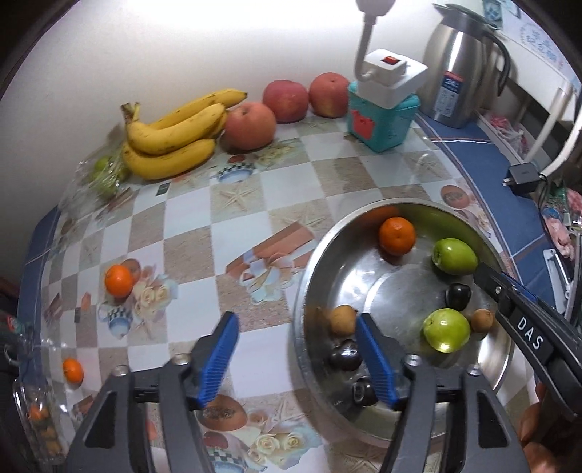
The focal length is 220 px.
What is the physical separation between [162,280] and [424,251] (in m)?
0.291

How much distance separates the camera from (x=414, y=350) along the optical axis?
0.571 ft

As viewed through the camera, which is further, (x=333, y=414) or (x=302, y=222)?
(x=302, y=222)

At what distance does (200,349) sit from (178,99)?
417 mm

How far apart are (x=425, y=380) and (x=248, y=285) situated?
0.582ft

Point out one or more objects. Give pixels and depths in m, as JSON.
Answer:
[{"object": "steel bowl", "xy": [309, 291], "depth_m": 0.175}, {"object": "small orange", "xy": [118, 280], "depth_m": 0.195}]

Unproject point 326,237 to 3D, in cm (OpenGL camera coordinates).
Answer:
(2.7, 1.6, -19.0)

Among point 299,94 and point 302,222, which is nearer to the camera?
point 302,222

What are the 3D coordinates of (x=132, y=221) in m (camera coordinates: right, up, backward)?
(-0.234, 0.050, -0.257)

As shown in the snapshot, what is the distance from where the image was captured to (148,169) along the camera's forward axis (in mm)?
263

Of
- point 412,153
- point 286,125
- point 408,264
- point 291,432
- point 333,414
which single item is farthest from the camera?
point 286,125

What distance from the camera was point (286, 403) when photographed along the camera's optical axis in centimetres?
16.5

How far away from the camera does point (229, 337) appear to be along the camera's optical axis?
9.5cm

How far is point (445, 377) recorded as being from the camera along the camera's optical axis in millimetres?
63

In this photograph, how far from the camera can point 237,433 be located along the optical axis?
154 mm

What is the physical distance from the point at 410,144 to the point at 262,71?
27.6 cm

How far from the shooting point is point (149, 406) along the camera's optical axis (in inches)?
6.39

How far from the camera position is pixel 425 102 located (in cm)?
30.5
